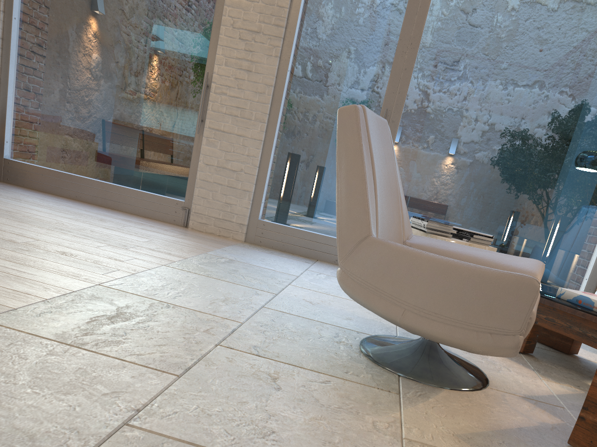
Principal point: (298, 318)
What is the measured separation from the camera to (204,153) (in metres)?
4.47

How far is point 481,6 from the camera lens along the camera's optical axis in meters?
3.94

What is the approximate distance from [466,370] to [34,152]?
15.0 ft

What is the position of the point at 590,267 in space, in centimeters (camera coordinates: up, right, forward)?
(42, 242, 420)

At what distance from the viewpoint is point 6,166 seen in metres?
4.87

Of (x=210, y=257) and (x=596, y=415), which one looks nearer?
(x=596, y=415)

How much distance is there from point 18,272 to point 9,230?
94 cm

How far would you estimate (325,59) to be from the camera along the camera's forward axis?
4.22 metres

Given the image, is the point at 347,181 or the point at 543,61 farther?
the point at 543,61

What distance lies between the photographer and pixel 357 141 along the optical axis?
200 centimetres

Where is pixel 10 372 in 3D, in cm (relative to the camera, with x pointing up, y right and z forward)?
(-15, -77, 136)

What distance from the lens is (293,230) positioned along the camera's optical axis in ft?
14.9

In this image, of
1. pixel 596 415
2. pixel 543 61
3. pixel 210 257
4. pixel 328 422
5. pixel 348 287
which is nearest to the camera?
pixel 328 422

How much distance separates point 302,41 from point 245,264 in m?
2.06

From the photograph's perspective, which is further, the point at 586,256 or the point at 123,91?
the point at 123,91

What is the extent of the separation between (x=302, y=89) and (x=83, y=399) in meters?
3.73

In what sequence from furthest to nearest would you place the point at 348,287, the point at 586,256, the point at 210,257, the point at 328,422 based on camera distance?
the point at 586,256
the point at 210,257
the point at 348,287
the point at 328,422

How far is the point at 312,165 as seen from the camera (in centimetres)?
443

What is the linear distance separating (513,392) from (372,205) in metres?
0.99

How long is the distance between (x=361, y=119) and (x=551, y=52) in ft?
9.36

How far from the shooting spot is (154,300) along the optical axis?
228cm

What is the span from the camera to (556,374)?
2.58m

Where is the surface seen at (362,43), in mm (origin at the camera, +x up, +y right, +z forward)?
(2239, 520, 4143)
